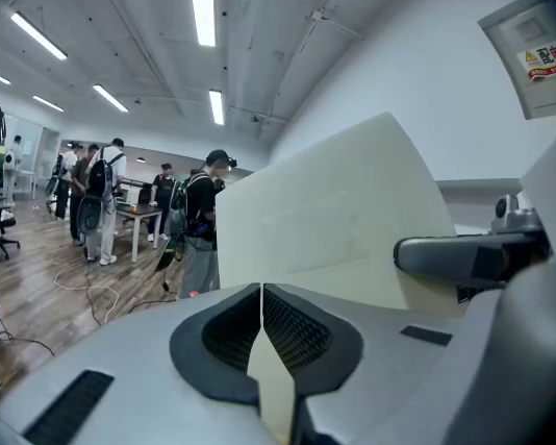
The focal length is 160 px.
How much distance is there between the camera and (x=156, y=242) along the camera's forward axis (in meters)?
2.337

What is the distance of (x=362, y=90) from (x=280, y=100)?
1875 mm

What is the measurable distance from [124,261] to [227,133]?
3.970 meters

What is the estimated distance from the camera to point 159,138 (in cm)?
339.7

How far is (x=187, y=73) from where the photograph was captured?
6.234 feet

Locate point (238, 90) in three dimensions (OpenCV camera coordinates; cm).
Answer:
(-67.7, -245.2, 227.6)

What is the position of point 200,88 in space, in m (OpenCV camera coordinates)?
(-1.559, -2.778, 2.337)

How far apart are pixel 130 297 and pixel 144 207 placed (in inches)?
59.96

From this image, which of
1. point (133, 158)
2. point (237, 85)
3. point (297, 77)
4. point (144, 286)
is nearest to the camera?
point (144, 286)

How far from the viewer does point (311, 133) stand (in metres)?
1.853

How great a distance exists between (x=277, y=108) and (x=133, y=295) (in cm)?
363.2

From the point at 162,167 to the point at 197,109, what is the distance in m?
2.037

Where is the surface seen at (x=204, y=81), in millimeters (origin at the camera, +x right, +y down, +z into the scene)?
(-1379, -2733, 2161)

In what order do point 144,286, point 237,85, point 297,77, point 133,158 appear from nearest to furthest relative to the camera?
point 144,286 → point 297,77 → point 237,85 → point 133,158

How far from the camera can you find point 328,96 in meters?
1.510

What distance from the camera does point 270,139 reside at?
3.957 m

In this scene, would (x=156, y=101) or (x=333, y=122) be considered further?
(x=156, y=101)

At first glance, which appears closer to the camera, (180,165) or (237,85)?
(237,85)

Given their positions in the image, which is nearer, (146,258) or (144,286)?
(144,286)

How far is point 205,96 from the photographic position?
8.587ft

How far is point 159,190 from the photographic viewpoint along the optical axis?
250.7 centimetres

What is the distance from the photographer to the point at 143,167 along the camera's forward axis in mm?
3595

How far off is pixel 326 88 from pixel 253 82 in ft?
4.487
